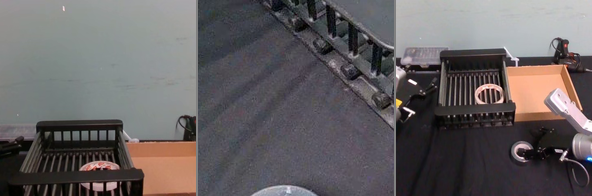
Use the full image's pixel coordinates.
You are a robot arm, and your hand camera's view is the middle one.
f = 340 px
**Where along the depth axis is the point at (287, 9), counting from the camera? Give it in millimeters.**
289 mm or so.

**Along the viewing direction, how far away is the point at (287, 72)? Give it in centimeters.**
25.7 cm, roughly.

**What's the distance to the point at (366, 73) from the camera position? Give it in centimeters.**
The point at (366, 73) sits about 22.1 cm away.

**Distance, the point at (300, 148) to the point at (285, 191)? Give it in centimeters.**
Roughly 4.7 cm.

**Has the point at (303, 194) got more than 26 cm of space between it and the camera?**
no

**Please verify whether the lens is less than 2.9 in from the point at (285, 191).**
no

